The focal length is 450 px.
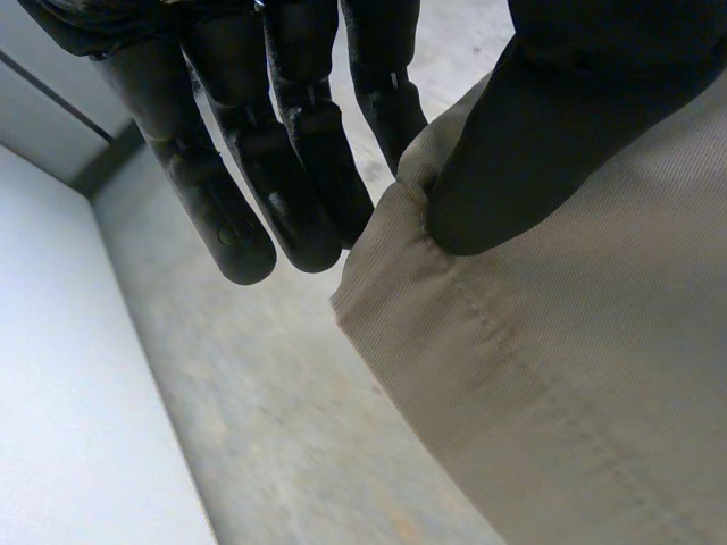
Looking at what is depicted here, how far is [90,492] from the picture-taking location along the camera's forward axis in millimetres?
499

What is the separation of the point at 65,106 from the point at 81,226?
0.439 meters

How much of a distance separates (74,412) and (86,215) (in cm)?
78.5

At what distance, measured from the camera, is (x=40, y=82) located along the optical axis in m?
1.235

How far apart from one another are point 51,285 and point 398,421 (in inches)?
25.66

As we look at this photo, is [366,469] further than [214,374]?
No

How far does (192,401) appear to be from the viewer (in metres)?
0.745

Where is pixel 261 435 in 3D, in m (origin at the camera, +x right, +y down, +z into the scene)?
(-0.151, 0.234, 0.652)

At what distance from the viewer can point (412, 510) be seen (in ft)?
1.678

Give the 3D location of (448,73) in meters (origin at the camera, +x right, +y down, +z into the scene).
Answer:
(0.154, -0.376, 0.821)

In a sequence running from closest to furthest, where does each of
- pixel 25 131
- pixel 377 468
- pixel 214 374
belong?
pixel 377 468 → pixel 214 374 → pixel 25 131

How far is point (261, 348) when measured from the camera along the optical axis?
728mm

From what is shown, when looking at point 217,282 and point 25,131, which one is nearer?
point 217,282

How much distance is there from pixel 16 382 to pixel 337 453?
1.345ft

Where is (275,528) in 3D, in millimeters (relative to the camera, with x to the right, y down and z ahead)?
(-116, 330, 578)

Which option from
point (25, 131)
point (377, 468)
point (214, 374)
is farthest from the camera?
point (25, 131)

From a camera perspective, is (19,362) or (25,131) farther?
(25,131)

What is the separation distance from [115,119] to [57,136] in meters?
0.169

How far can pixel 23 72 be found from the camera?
1215 mm

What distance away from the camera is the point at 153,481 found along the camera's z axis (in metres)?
0.588

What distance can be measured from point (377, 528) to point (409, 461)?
0.084 meters

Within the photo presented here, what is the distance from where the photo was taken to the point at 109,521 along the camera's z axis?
0.487 meters

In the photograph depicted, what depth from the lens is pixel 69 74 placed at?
1.282 meters
